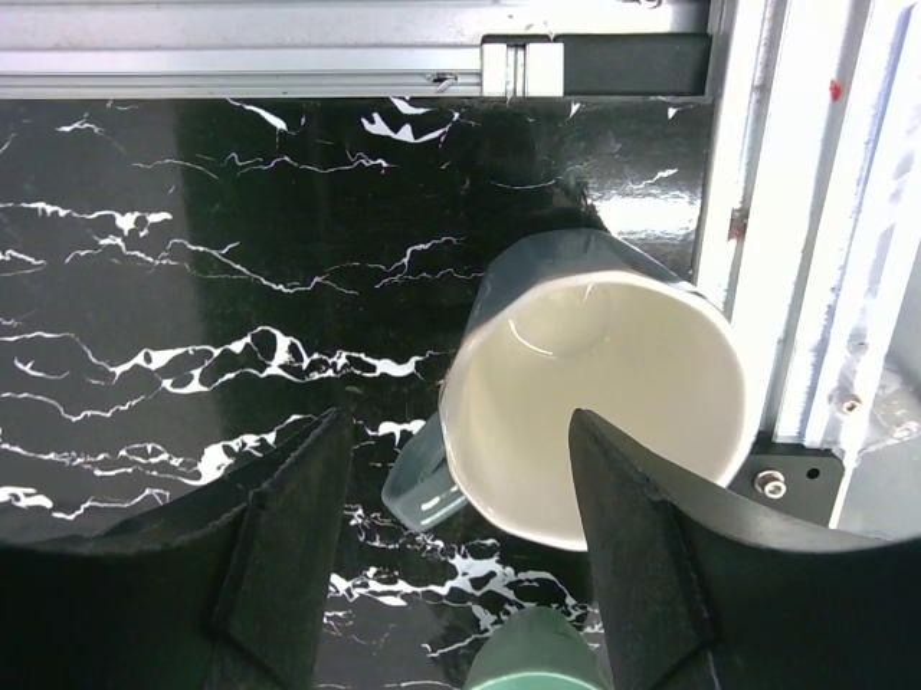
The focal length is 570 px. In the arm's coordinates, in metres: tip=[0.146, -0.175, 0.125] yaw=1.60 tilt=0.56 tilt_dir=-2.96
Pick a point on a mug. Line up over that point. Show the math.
Mug: at (580, 322)
Spot straight below the gripper: (460, 420)
Error right in the image ≈ 0.043 m
Error up in the image ≈ -0.001 m
Image right, in the arm's axes = (cos(yaw), sin(yaw)) = (cos(1.60), sin(1.60)) = (-0.029, 1.000)
Image up, in the arm's axes = (-sin(yaw), cos(yaw)) = (-1.000, -0.029)
Move = error right * image right + error up * image up = 0.043 * (-0.029, 1.000) + (-0.001) * (-1.000, -0.029) = (0.000, 0.043) m
Target = tip + move = (0.146, -0.175) + (0.000, 0.043) = (0.146, -0.132) m
Distance to move = sqrt(0.000^2 + 0.043^2) = 0.043 m
Lined up already (within 0.02 m)? 0.043 >= 0.02, so no
